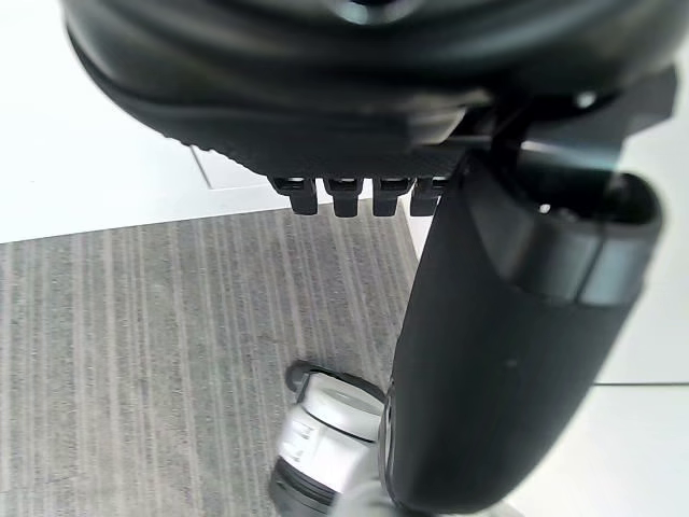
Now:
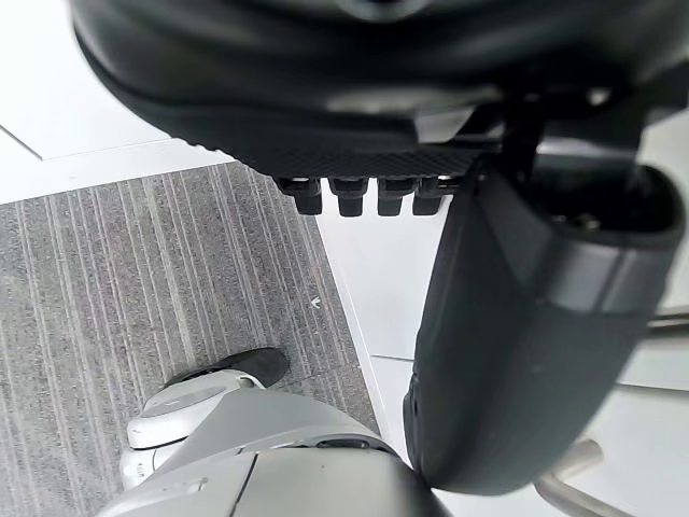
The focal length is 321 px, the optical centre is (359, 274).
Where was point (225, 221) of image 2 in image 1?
[339, 251]
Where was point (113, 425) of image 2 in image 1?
[235, 429]
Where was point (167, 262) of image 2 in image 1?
[290, 283]
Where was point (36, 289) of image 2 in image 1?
[180, 297]
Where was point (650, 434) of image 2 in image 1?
out of view
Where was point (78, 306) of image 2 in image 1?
[214, 315]
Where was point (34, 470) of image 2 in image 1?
[160, 465]
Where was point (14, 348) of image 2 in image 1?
[155, 349]
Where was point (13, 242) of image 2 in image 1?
[164, 256]
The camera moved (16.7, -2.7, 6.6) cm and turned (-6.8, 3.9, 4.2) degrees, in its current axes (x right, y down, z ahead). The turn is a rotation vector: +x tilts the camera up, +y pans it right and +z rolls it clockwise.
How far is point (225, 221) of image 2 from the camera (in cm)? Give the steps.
In image 1: (339, 251)
Lens distortion: small
With the camera's turn undone = (339, 251) rotated by (6.8, -3.9, -4.2) degrees = (313, 214)
Disparity in x = 313 - 225 = 88 px
Pixels from centre = 313 - 359 = -46 px
Depth = (focal length · move right - pixels from centre · move ahead) / disparity = (321 · 16.7 - (-46) · 6.6) / 88 = (5360.7 - (-303.6)) / 88 = 5664.3 / 88 = 64.4 cm
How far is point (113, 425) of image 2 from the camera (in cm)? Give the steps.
In image 1: (235, 429)
Lens distortion: small
With the camera's turn undone = (235, 429) rotated by (6.8, -3.9, -4.2) degrees = (226, 397)
Disparity in x = 226 - 113 = 113 px
Pixels from centre = 226 - 359 = -133 px
Depth = (focal length · move right - pixels from centre · move ahead) / disparity = (321 · 16.7 - (-133) · 6.6) / 113 = (5360.7 - (-877.8)) / 113 = 6238.5 / 113 = 55.2 cm
